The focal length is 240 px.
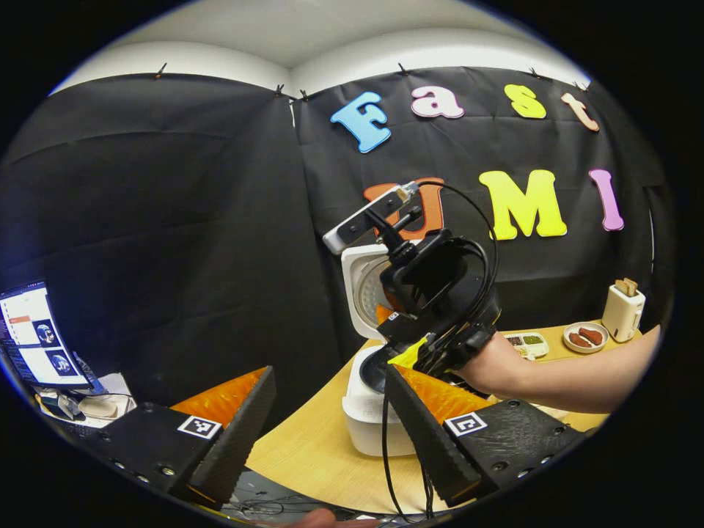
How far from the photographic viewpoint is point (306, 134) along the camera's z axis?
919 mm

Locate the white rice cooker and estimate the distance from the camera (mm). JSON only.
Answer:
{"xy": [367, 421], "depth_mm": 250}

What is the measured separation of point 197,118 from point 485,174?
41.42 inches

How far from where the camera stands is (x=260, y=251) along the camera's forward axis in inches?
30.61

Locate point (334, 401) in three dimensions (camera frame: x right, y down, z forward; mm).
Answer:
(-34, 357, 450)

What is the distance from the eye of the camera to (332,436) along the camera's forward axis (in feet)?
1.10

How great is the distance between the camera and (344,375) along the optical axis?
55.6 centimetres

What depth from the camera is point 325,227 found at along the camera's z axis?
0.96 meters

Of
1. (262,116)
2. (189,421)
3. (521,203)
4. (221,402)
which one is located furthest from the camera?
(262,116)

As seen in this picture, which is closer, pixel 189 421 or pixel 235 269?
pixel 189 421

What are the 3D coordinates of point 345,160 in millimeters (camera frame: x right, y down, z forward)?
(-20, -493, 893)

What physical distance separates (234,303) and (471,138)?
1.10 meters

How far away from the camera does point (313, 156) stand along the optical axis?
92.6cm

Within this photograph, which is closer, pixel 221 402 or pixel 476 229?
pixel 221 402

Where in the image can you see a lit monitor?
[33,337]

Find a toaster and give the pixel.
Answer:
(622, 312)

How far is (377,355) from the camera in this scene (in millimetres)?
449

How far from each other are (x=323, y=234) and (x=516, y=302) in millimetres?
832

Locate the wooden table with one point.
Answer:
(308, 458)

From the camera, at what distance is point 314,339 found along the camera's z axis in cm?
92.8

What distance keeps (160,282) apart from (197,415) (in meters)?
0.66
